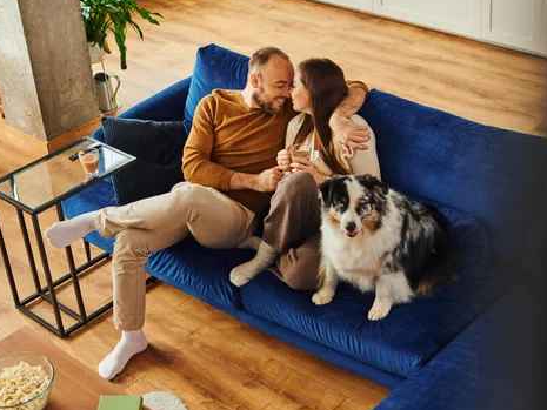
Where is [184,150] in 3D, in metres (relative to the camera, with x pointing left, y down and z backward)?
(0.32, -0.19, -3.02)

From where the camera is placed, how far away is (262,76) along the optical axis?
9.49ft

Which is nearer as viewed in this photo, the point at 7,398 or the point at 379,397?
the point at 7,398

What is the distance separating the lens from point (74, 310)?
10.7 feet

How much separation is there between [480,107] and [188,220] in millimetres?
2239

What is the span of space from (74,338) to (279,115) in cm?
111

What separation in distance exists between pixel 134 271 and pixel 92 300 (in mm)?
571

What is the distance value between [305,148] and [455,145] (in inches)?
19.6

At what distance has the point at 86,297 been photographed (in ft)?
10.9

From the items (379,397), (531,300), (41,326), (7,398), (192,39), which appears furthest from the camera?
(192,39)

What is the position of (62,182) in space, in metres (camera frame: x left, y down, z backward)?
(0.74, -0.08, -3.02)

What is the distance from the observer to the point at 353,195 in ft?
8.25

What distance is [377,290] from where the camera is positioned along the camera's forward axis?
2.55 metres

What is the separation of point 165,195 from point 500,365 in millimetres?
2629

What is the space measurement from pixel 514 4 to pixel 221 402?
8.73ft

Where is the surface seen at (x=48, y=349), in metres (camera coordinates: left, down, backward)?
(0.68, 0.44, -2.59)

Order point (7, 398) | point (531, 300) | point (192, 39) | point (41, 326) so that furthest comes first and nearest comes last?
point (192, 39)
point (41, 326)
point (7, 398)
point (531, 300)

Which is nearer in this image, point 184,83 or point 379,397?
point 379,397

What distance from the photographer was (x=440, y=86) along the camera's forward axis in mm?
4762

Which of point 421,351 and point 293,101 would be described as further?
point 293,101

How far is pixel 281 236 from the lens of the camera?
271 centimetres

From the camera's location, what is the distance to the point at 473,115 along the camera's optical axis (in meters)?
4.43

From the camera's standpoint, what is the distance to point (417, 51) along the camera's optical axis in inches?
204
